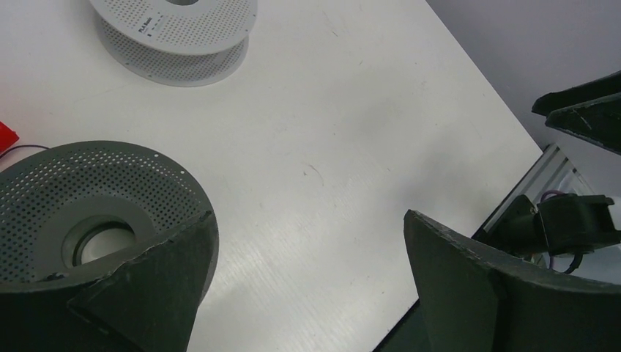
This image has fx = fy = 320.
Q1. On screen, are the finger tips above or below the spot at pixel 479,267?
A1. above

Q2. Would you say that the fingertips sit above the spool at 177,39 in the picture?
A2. no

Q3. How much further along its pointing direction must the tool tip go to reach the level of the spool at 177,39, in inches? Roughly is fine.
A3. 11

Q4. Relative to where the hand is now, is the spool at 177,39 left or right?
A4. left

